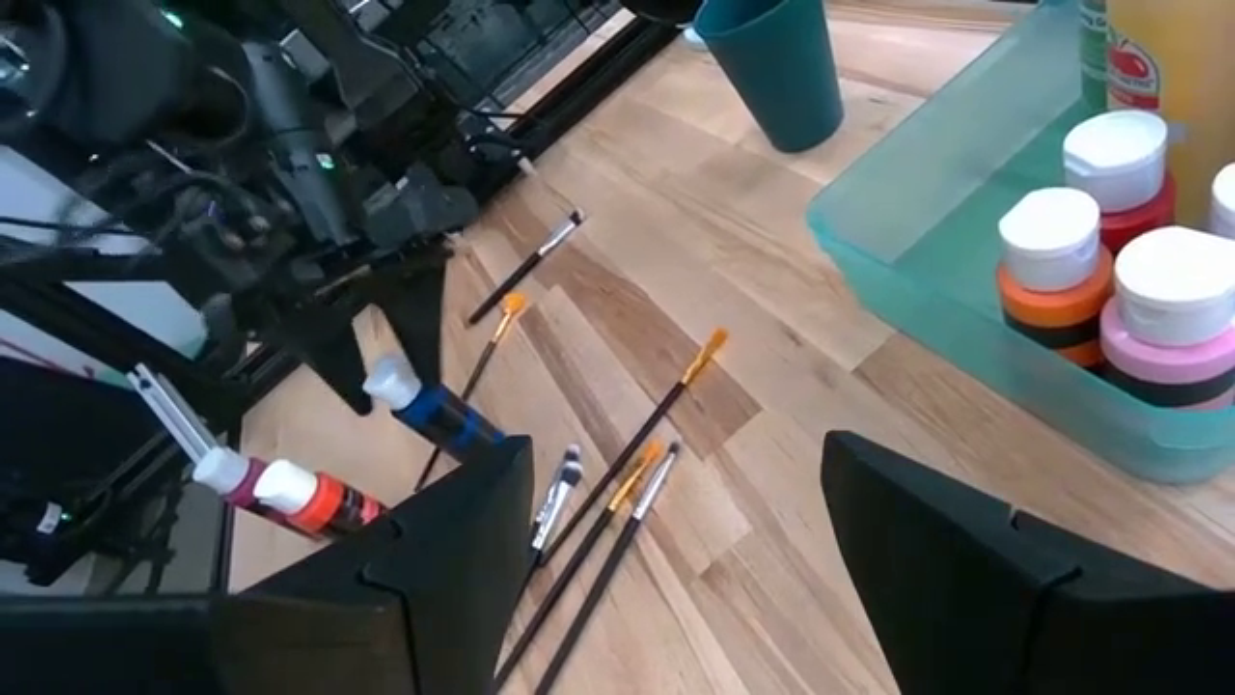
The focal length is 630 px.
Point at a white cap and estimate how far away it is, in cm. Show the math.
Location: (1116, 141)
Edges: (1116, 111), (1116, 211)
Size in the image = 211 − 111 = 100 px
Physical size ≈ 3.2 cm
Depth = focal length × physical size / size in the image = 630 × 3.2 / 100 = 20.2 cm
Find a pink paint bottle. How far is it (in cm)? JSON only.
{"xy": [1168, 315], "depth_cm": 16.7}
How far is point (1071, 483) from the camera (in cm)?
23.7
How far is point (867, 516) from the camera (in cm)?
8.9
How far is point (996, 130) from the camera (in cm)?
33.1
